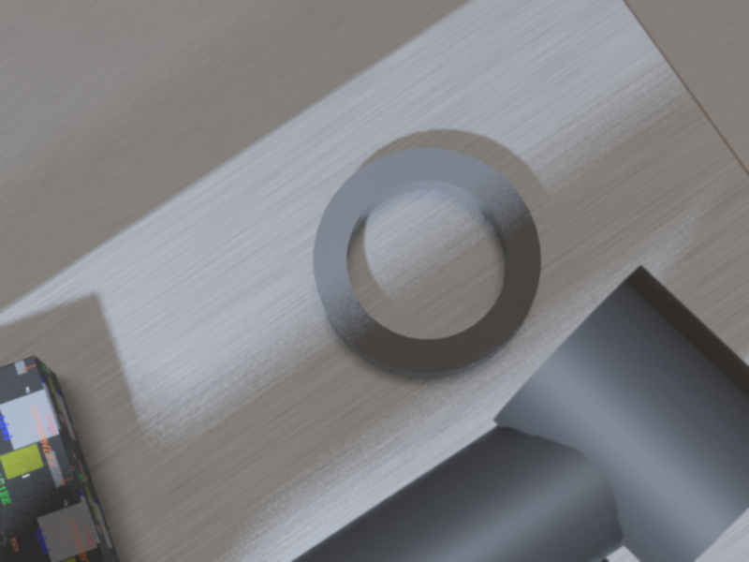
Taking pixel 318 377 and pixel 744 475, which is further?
pixel 318 377

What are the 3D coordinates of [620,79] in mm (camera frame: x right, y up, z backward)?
(120, 98, -1170)

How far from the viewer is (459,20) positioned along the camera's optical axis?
1.175 m

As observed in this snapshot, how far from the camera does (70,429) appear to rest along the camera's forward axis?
112.2 centimetres

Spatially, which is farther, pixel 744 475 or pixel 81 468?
pixel 81 468

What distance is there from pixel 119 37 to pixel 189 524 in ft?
2.926

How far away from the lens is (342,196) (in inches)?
44.75

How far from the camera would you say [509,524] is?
0.667m

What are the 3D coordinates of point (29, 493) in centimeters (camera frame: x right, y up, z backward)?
(-15.3, -9.4, -106.4)

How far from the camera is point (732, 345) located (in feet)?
3.775

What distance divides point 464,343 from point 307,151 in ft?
0.409

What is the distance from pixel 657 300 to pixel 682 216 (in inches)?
19.42

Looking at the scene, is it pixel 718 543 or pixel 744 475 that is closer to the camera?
pixel 744 475

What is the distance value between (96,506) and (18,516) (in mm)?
62

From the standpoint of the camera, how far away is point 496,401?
1146 mm

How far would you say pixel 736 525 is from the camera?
44.78 inches

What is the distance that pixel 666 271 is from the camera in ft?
3.792

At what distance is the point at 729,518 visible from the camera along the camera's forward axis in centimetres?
65.4

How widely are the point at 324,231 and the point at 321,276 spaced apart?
0.022 m

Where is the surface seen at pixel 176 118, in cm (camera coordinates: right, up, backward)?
(-16.1, 13.2, -195.3)

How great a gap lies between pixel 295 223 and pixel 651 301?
0.503 metres
